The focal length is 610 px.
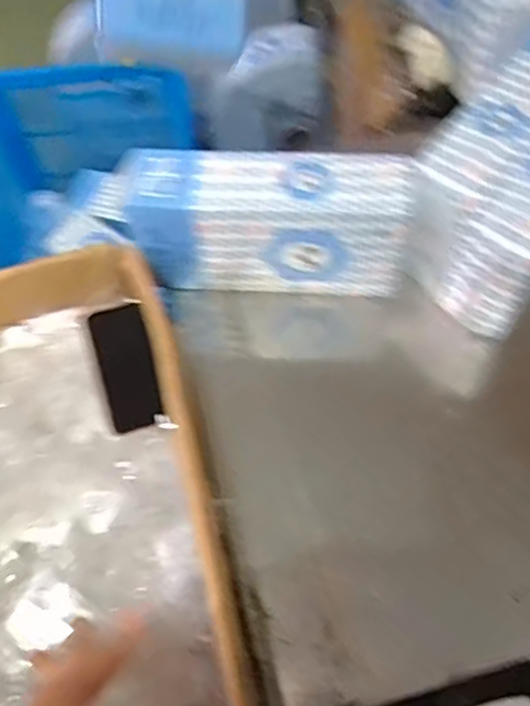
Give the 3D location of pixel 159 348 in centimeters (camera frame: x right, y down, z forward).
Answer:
(-11.3, -0.5, 65.6)

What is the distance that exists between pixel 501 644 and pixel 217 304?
1.630ft

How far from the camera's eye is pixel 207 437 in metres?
0.702

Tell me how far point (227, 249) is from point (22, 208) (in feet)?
4.016

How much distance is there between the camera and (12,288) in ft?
2.466

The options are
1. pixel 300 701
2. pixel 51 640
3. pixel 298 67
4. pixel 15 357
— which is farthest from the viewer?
pixel 298 67

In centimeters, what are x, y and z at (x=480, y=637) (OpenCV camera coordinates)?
(20.7, 27.4, 57.9)

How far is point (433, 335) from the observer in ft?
2.666

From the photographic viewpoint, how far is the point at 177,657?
64.4cm

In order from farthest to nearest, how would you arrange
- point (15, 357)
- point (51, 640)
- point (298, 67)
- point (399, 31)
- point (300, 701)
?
point (298, 67), point (399, 31), point (15, 357), point (51, 640), point (300, 701)

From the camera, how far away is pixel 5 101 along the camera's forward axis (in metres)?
1.684

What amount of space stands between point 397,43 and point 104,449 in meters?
0.705

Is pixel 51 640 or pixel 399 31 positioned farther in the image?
pixel 399 31

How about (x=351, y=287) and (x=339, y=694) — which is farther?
(x=351, y=287)

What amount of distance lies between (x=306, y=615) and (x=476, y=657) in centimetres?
16.5

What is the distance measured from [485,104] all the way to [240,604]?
0.622 m

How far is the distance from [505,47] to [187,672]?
2.710 feet

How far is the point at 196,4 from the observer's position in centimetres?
69.4

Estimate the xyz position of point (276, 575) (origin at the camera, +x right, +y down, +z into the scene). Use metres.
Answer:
(0.012, 0.226, 0.616)

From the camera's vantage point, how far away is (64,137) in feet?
5.859

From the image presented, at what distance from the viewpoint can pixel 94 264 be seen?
0.748 metres

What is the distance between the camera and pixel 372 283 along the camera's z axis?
75.7 centimetres
